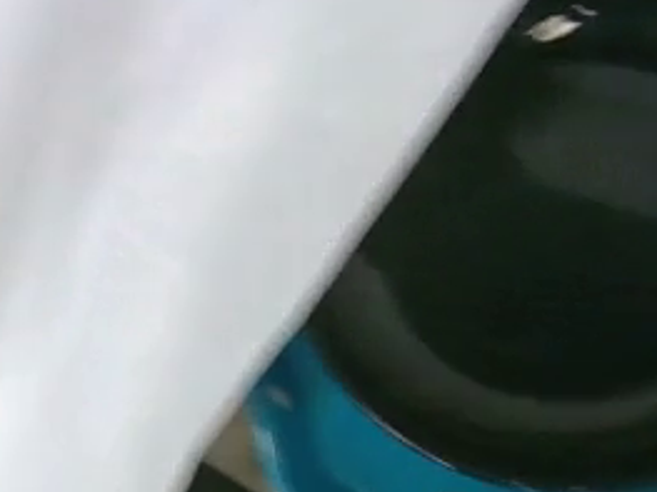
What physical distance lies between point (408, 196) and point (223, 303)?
6.1cm

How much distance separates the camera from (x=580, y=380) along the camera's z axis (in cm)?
26.0

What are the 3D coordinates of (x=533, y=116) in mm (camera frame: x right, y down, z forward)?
(55, -35, 293)

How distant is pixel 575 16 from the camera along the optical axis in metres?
0.293

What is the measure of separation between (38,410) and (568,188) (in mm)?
183

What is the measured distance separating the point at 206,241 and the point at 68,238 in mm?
75

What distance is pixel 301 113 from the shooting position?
292 millimetres

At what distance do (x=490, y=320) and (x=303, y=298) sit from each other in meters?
0.053

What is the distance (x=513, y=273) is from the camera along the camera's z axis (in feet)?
0.925

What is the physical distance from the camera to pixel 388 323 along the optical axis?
27.5cm

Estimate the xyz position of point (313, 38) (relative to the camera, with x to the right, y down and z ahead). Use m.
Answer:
(-0.006, -0.060, 0.302)

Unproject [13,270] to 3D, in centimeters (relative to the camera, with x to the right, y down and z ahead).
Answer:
(-12.6, 0.9, 38.1)

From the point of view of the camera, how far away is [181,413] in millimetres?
268

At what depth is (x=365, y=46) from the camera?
0.958 feet

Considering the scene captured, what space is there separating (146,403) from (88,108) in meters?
0.130

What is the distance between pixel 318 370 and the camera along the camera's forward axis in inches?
11.08

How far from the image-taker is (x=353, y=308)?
0.277 meters

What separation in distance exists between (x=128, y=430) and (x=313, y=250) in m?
0.076
